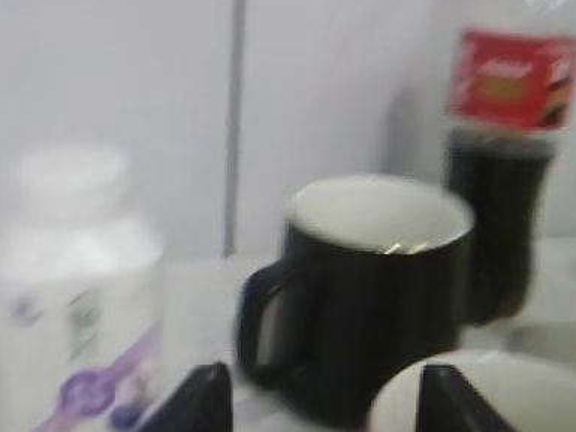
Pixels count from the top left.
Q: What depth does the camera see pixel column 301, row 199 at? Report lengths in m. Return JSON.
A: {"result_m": 0.336}
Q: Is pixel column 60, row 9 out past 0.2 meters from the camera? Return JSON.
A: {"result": true}
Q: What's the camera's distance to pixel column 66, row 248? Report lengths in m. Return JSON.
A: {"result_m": 0.243}
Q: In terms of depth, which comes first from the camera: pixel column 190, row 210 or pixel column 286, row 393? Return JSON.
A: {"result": "pixel column 286, row 393"}
